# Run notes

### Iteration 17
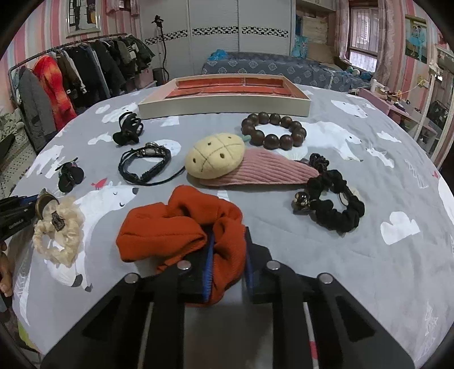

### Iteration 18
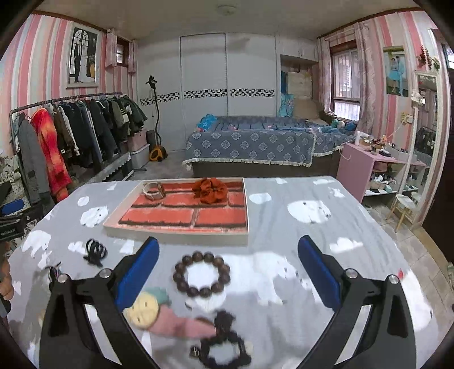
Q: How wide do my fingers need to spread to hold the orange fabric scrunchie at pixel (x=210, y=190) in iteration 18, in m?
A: 0.099 m wide.
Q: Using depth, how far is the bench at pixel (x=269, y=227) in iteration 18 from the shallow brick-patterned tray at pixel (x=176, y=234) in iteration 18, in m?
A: I'd say 0.194 m.
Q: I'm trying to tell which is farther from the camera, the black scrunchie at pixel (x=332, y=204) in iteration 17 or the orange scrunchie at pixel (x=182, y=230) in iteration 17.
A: The black scrunchie is farther.
